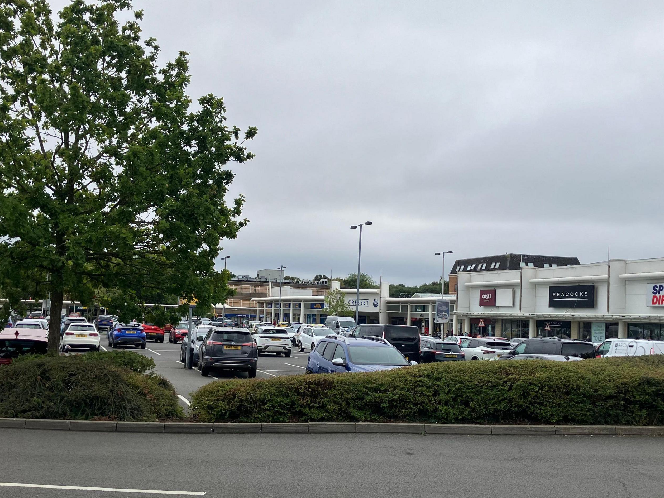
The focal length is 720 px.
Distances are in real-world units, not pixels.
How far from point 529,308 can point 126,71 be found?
48.2 metres

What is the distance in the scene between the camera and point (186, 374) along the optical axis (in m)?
23.7

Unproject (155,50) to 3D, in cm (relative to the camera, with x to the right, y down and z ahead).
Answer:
(-369, -415, 1518)

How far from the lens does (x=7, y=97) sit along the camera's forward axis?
13848mm

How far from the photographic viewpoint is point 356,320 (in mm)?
57494

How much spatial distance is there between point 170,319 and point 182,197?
8.72 ft

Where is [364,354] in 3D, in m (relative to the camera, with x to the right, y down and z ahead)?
(0.73, 2.36, 16.00)

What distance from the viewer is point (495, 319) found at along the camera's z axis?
6237 centimetres

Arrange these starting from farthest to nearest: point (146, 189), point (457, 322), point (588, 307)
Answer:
point (457, 322), point (588, 307), point (146, 189)

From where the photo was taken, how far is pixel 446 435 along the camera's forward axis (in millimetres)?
11345

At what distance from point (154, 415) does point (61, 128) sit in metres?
5.75

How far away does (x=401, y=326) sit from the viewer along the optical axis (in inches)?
1156

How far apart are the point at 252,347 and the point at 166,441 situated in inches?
488

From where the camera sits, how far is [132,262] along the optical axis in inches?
572

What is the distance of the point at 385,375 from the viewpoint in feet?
40.8

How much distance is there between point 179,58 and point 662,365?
11.5 m

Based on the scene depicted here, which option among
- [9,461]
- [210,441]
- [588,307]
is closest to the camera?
[9,461]

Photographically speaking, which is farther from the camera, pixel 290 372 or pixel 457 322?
pixel 457 322

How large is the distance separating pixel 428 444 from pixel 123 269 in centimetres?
724

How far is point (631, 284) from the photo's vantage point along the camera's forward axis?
1916 inches

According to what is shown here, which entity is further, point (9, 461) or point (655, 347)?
point (655, 347)

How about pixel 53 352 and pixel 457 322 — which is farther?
pixel 457 322

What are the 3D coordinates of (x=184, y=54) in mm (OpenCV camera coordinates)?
(-3088, -4055, 15162)
